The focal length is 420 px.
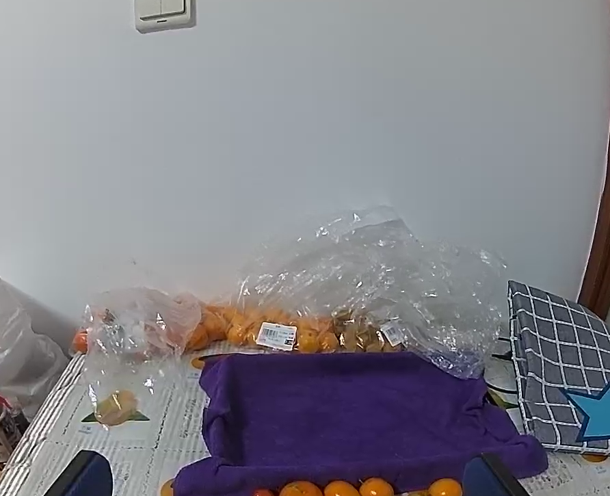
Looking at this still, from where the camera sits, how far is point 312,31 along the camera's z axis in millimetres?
577

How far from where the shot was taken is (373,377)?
54.5 cm

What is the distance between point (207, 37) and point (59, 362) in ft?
1.975

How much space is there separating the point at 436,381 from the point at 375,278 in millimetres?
188

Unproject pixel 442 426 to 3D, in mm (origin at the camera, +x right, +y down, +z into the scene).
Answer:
(166, 205, 448)

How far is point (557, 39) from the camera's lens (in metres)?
0.586

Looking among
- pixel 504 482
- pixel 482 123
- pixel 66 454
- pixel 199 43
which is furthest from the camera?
pixel 482 123

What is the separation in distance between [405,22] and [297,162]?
289mm

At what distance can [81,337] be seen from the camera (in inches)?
23.11

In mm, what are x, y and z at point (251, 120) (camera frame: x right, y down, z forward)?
(-79, -196, 619)

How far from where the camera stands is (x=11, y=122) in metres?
0.572

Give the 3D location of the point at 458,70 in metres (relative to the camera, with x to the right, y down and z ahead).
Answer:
(0.244, -0.297, 0.608)

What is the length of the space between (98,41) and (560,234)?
34.35 inches

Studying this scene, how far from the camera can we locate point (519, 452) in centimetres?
36.3

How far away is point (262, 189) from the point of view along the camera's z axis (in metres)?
0.656

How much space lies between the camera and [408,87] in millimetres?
615

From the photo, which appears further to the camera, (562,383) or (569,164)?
(569,164)

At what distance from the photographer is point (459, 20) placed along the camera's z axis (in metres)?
0.579

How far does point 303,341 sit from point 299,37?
0.457m

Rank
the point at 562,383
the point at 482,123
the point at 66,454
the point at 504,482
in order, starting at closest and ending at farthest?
the point at 504,482 < the point at 66,454 < the point at 562,383 < the point at 482,123

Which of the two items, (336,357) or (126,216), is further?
(126,216)

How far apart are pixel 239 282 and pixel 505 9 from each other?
65.6 cm
